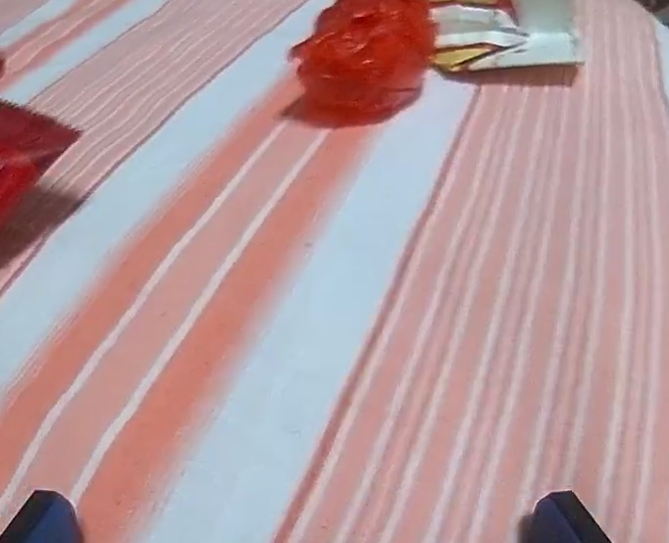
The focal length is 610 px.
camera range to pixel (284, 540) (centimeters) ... 11.0
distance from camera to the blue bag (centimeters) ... no blue bag visible
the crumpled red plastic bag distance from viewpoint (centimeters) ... 20.3
